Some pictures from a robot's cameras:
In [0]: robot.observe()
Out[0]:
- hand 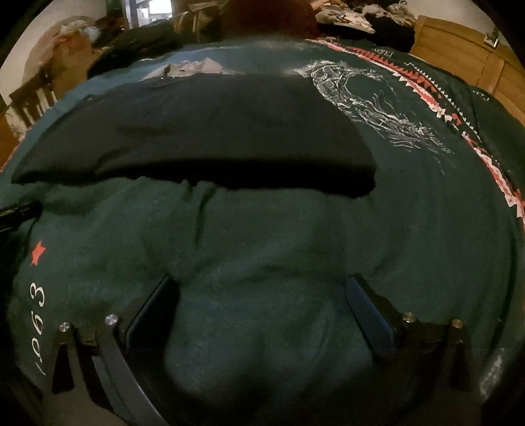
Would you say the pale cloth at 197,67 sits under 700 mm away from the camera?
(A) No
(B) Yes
B
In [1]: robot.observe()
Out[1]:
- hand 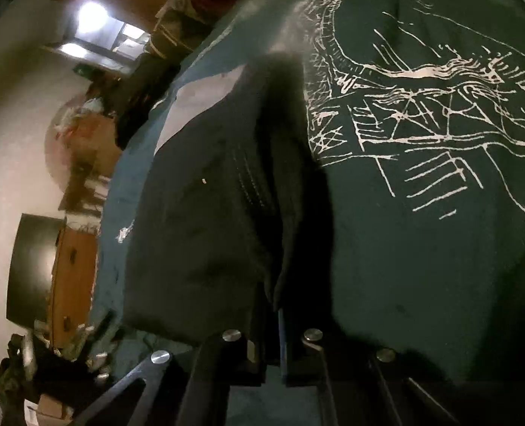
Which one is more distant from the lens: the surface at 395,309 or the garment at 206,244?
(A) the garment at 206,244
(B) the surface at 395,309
A
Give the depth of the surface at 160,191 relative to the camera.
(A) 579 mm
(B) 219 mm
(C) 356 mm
B
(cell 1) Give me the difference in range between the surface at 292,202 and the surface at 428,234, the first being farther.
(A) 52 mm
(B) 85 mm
A
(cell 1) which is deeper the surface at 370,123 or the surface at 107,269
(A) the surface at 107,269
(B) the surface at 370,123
A
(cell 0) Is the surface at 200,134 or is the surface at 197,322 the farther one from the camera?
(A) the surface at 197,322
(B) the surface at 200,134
B
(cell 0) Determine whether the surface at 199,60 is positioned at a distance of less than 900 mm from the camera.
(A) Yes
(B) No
A
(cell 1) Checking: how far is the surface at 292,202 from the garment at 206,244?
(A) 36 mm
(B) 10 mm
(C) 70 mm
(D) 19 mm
C
